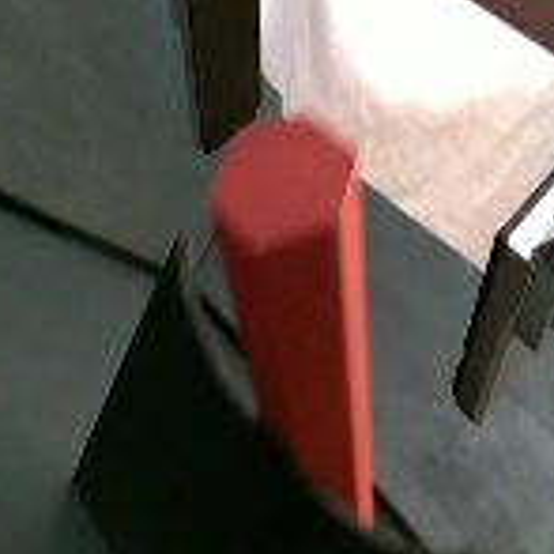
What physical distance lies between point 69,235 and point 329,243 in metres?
0.333

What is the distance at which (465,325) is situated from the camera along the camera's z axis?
18.34 inches

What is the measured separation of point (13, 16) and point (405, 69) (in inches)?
16.68

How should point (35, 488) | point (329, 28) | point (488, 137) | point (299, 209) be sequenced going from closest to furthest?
point (299, 209), point (35, 488), point (488, 137), point (329, 28)

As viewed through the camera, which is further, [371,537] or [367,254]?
[367,254]

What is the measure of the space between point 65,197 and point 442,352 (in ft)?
0.935

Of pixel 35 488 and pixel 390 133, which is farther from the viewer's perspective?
pixel 390 133

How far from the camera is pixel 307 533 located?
5.93 inches

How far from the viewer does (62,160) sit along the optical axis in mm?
413

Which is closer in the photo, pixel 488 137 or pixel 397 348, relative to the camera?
pixel 397 348

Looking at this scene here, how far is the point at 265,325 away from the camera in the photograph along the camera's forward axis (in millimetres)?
133

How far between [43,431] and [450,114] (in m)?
0.530

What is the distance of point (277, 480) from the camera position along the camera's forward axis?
15.9 centimetres

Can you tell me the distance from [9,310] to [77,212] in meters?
0.149

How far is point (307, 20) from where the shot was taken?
2.541ft

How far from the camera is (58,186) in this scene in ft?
1.337

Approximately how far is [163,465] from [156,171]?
32.8 cm

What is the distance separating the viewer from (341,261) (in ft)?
0.407

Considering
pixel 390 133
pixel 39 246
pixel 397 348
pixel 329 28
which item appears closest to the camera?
pixel 39 246

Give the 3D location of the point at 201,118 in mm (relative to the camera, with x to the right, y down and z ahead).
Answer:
(-19, -30, 157)

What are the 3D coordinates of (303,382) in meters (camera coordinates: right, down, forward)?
(0.007, 0.020, 0.144)

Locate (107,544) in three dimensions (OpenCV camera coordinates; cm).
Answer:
(-5.6, 6.6, 19.0)

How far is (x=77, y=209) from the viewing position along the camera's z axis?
0.418 meters
